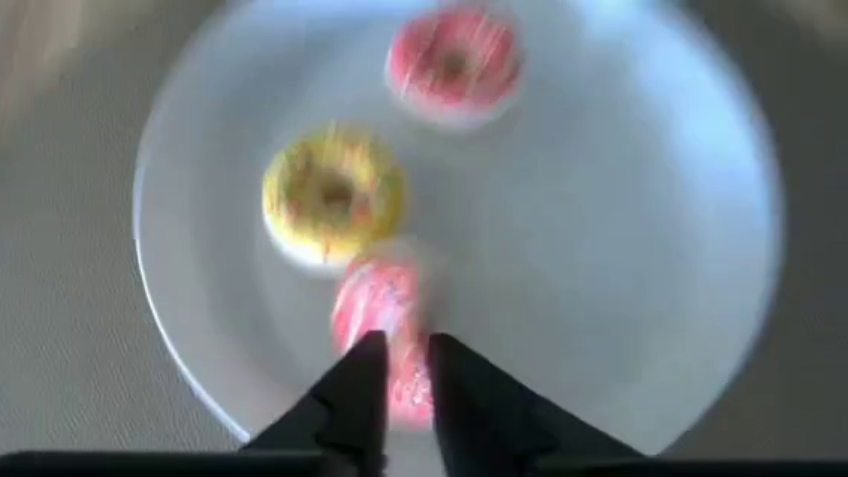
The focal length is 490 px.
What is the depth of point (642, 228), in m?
0.161
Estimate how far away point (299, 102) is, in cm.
18.6
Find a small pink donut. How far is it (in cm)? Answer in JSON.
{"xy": [377, 296], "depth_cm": 14.4}
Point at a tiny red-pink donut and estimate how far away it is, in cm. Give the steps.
Position in the image: (464, 30)
Edges: (391, 48), (520, 63)
Apparent span = √((520 − 391)² + (63 − 48)²) = 130 px
Actual span ≈ 4.7 cm
Depth = focal length × actual span ÷ apparent span = 490 × 4.7 ÷ 130 = 17.7 cm
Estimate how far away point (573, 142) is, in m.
0.175
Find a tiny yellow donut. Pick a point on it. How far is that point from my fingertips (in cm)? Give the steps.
Where the fingertips would meet: pixel (418, 358), depth ≈ 11.0 cm
Tiny yellow donut: pixel (334, 195), depth ≈ 15.7 cm
Forward = object depth − fingertip depth = 15.7 − 11.0 = 4.7 cm
Right of the fingertips ≈ -2.3 cm
Down from the fingertips ≈ -4.4 cm
Distance = √(forward² + right² + down²) = √(4.7² + (-2.3)² + (-4.4)²) = 6.8 cm
